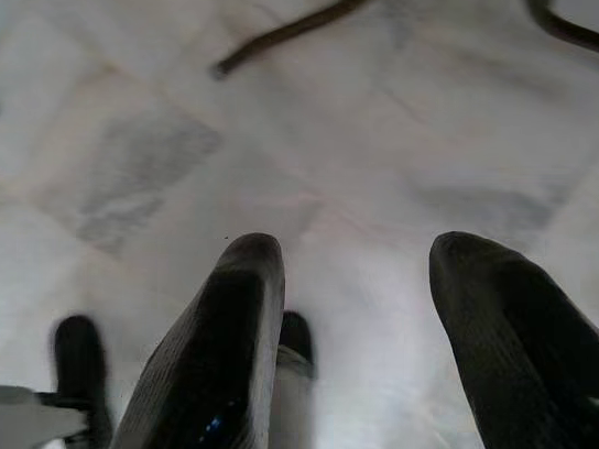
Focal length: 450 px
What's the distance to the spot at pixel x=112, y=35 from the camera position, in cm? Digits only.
82.2
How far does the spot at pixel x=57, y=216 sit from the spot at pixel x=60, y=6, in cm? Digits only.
44.1
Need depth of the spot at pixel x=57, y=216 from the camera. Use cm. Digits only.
69.3
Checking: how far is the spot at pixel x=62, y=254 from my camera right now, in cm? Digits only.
68.1
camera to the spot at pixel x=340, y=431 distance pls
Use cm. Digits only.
61.7
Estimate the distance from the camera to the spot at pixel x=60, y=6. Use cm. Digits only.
84.8
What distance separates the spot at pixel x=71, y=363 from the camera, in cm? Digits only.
62.0
